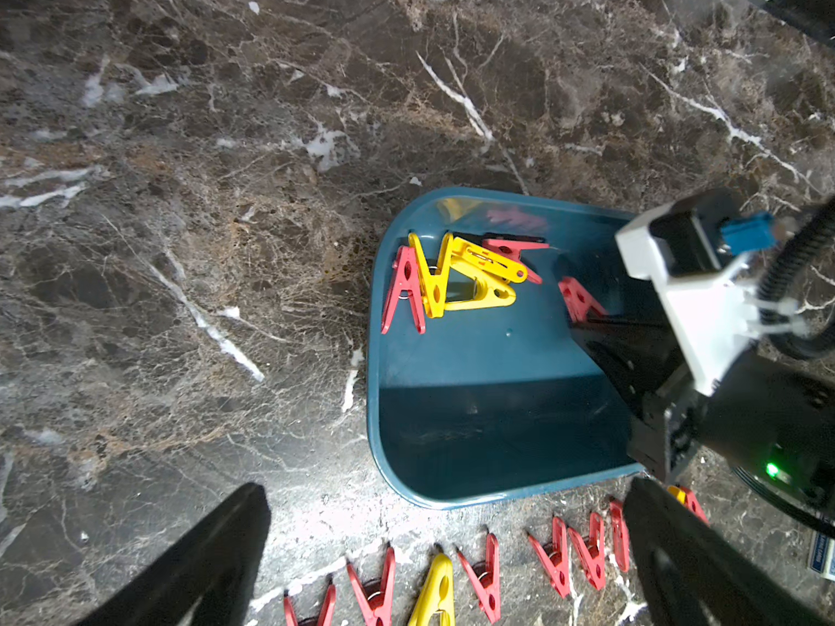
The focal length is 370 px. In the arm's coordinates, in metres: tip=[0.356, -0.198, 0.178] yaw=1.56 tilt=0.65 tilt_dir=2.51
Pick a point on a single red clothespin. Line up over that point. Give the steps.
Single red clothespin: pixel (581, 302)
Spot straight below the gripper: (342, 381)
Error right in the picture ≈ 0.179 m
Error up in the picture ≈ 0.049 m
Picture right, in the arm's axes = (cos(yaw), sin(yaw)) = (cos(1.56), sin(1.56)) = (0.011, 1.000)
Picture up, in the arm's axes = (-sin(yaw), cos(yaw)) = (-1.000, 0.011)
Move = error right × picture right + error up × picture up = 0.179 × (0.011, 1.000) + 0.049 × (-1.000, 0.011) = (-0.047, 0.180) m
New position = tip + move = (0.356, -0.198) + (-0.047, 0.180) = (0.309, -0.018) m
Distance to move = √((-0.047)² + 0.180²) = 0.186 m
Lined up to begin with (within 0.02 m)? 0.186 ≥ 0.02, so no
